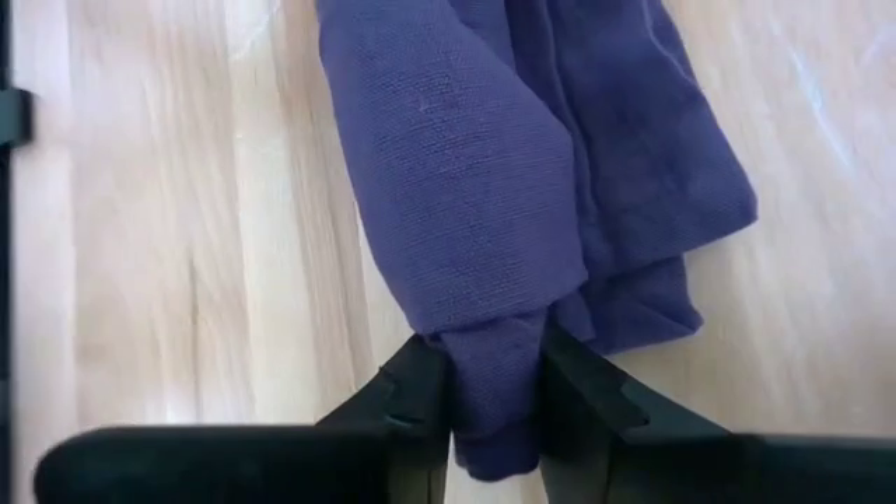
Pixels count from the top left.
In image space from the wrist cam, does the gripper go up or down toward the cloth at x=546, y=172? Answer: Needs to go up.
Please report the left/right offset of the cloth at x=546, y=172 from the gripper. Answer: 1.0 centimetres right or so.
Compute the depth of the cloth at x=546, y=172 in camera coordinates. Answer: The camera is 9.7 centimetres from the cloth at x=546, y=172.
